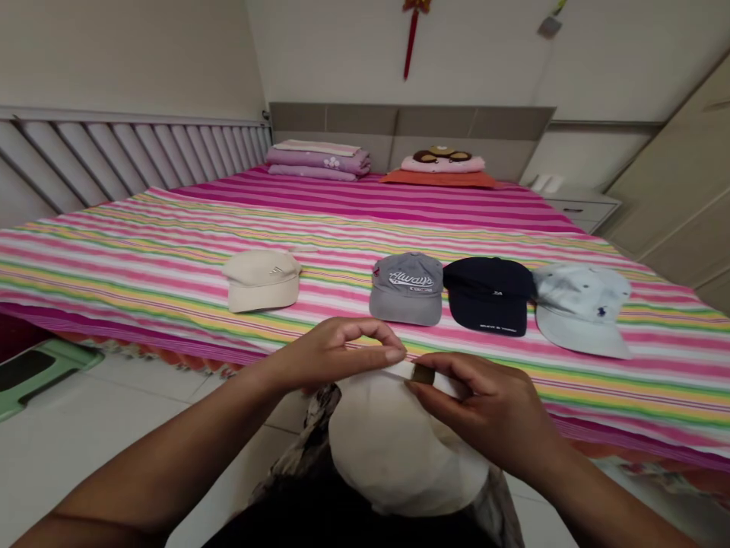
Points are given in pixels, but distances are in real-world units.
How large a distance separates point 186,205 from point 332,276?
0.914 metres

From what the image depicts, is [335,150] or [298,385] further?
[335,150]

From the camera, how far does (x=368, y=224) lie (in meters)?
0.944

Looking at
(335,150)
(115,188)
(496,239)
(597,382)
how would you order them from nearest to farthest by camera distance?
(597,382) < (496,239) < (115,188) < (335,150)

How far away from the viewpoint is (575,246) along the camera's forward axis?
2.868 ft

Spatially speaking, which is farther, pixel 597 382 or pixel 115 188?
pixel 115 188

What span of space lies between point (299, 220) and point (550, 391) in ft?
3.129

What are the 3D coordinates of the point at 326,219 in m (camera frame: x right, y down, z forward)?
(-0.161, -0.297, 0.973)

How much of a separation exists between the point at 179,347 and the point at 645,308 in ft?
3.883

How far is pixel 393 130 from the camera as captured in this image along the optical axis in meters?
1.799

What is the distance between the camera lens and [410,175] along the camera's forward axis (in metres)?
1.594

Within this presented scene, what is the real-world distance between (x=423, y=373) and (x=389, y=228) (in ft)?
2.609

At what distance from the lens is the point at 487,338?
1.592 ft

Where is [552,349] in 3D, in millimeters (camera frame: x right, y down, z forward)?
(355, 190, 474)

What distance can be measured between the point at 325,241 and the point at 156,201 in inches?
35.65

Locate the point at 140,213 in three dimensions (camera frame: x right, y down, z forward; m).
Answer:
(-0.900, -0.321, 0.906)

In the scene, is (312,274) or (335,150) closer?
(312,274)

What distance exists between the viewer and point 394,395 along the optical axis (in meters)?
0.208

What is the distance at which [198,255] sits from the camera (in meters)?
0.669

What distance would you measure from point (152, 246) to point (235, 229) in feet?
0.838

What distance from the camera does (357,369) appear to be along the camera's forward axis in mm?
172

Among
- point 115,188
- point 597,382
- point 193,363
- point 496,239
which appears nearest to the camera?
point 597,382

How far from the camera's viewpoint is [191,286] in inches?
21.14
